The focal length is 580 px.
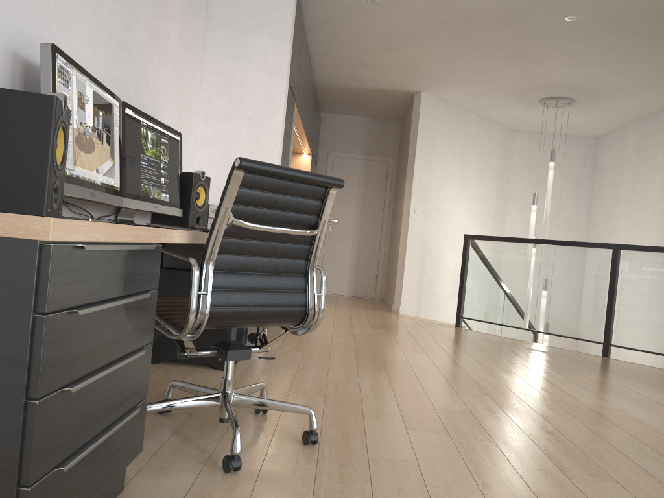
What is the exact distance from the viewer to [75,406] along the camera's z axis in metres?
1.17

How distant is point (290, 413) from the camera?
2.51 metres

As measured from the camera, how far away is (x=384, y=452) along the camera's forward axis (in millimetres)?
2132

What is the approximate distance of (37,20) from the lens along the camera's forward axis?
6.39 feet

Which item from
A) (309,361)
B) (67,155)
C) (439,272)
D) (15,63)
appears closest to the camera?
(67,155)

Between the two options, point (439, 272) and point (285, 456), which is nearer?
point (285, 456)

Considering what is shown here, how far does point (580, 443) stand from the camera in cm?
247

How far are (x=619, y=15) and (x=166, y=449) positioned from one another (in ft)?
14.5

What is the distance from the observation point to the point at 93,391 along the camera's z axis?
125 centimetres

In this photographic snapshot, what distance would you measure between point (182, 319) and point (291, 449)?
0.61 m

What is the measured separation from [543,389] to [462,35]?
10.4 ft

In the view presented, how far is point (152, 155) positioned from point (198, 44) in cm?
143

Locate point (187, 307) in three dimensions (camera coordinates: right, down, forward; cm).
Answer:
(-55, 22, 218)

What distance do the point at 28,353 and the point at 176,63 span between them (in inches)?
111

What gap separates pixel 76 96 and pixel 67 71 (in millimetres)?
96

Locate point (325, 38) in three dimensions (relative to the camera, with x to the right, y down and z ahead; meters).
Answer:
(-0.06, -2.00, 5.48)

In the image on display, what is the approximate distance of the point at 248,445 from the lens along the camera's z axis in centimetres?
208

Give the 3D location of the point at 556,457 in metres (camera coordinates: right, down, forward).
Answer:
(0.88, 0.82, 2.27)

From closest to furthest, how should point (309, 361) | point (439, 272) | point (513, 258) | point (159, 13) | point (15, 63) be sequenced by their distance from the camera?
1. point (15, 63)
2. point (159, 13)
3. point (309, 361)
4. point (513, 258)
5. point (439, 272)

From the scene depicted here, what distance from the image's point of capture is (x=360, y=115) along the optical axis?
854cm

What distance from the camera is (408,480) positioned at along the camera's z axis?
1899mm

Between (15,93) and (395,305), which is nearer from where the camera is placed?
(15,93)

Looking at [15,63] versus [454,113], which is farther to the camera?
[454,113]
